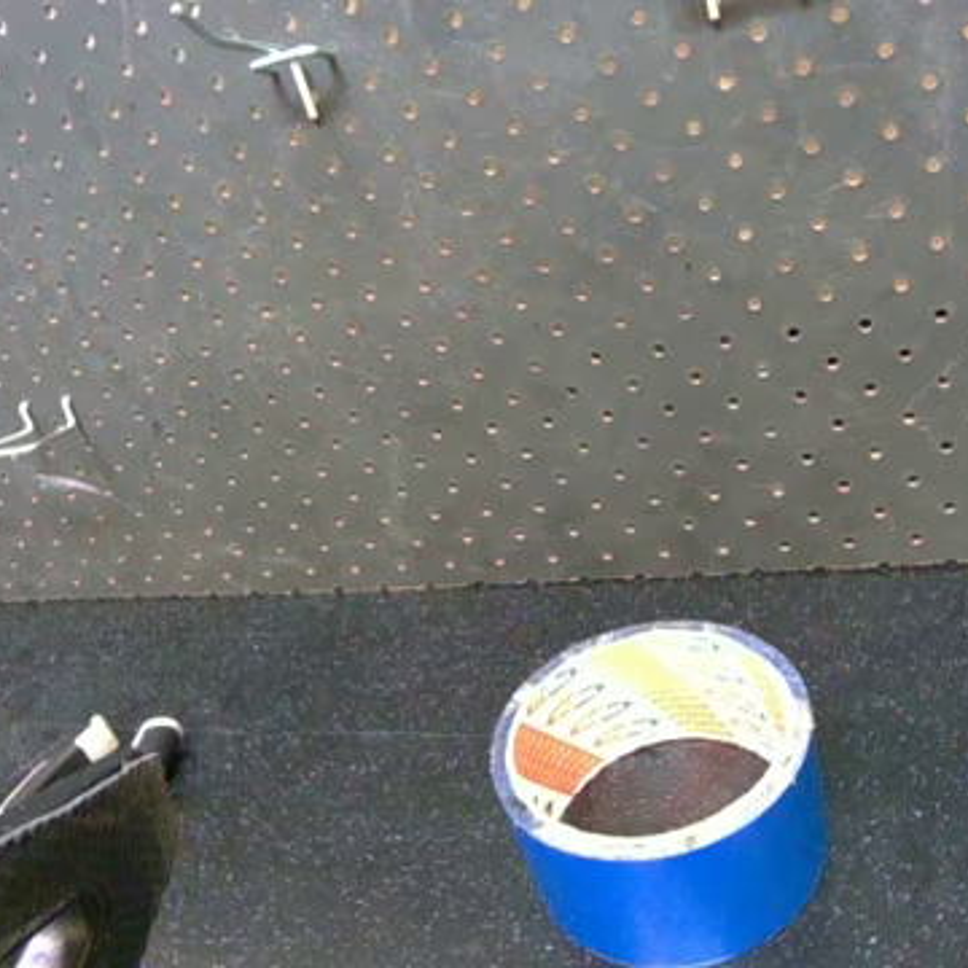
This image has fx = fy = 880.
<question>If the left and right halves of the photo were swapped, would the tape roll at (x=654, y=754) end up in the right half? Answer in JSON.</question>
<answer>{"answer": "no"}</answer>
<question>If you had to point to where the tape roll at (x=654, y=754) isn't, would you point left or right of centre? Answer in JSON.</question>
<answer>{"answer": "left"}</answer>
